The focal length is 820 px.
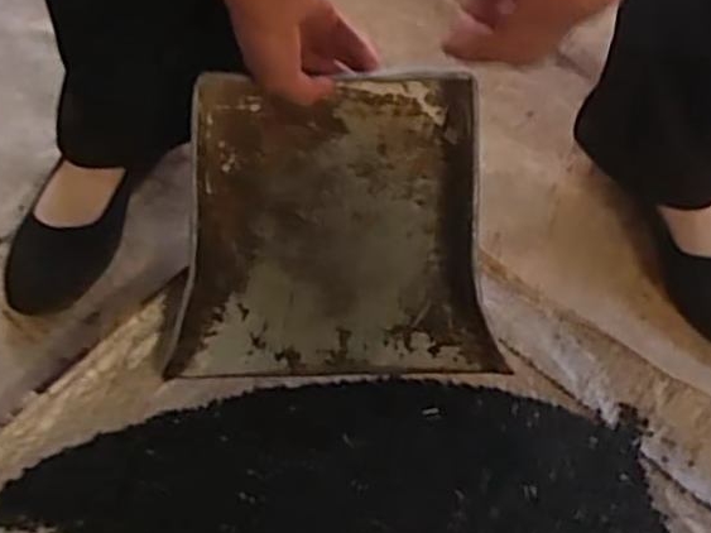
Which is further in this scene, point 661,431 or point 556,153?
point 556,153

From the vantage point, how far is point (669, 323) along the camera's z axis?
694 mm

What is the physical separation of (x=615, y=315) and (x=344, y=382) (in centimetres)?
23.5

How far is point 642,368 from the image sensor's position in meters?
0.63

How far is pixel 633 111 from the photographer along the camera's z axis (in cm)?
63.9

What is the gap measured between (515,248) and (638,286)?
0.11m

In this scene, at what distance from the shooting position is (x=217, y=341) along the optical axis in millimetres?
661

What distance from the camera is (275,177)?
2.181 ft

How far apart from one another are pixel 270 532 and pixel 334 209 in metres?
0.25

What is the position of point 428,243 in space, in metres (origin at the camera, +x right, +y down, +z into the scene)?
(0.059, -0.020, 0.665)

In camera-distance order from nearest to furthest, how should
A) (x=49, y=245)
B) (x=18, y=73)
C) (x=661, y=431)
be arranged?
(x=661, y=431) → (x=49, y=245) → (x=18, y=73)

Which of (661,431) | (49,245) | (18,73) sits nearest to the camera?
(661,431)

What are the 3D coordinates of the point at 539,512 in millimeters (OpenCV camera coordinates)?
(126, 168, 578)

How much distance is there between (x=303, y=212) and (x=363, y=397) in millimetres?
154

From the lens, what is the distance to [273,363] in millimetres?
663

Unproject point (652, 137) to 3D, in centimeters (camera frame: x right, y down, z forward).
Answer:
(22.8, -10.0, 63.5)

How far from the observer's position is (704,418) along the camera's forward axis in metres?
0.62

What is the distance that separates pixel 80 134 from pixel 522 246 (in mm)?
388

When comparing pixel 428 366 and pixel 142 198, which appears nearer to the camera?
pixel 428 366

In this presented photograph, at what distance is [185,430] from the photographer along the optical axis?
627 millimetres

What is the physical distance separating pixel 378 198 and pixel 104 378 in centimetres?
26.0

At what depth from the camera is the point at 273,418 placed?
61.7 cm
